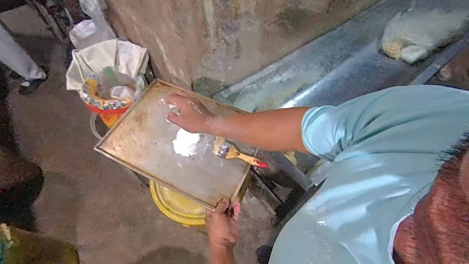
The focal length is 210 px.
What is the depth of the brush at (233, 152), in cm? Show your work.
Edge pixels: (213, 142), (266, 168)
Physical size parallel to the image plane ~ 17.5 cm
Apparent size = sqrt((266 - 213)**2 + (168 - 142)**2) = 59 px
Distance = focal length * physical size / apparent size = 210 * 17.5 / 59 = 62.3 cm
